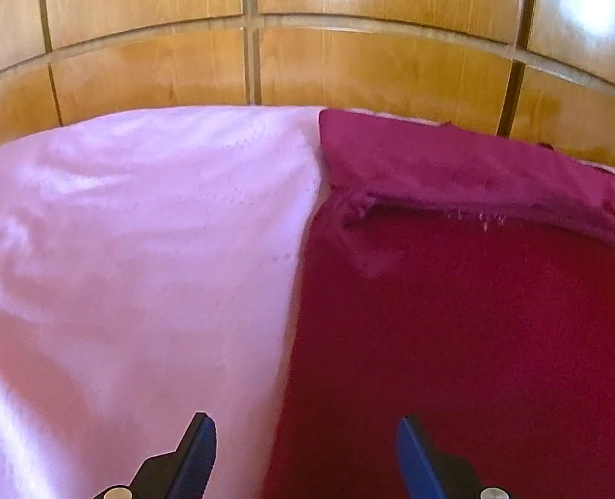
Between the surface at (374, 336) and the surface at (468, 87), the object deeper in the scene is the surface at (468, 87).
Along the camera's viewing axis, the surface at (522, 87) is 48.2cm out.
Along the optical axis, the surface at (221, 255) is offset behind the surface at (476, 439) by 11.4cm.
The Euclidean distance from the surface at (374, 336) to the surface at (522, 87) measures 49.3cm.
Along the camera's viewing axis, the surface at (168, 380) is 18.8cm out.
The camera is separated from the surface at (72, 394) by 17.6cm.
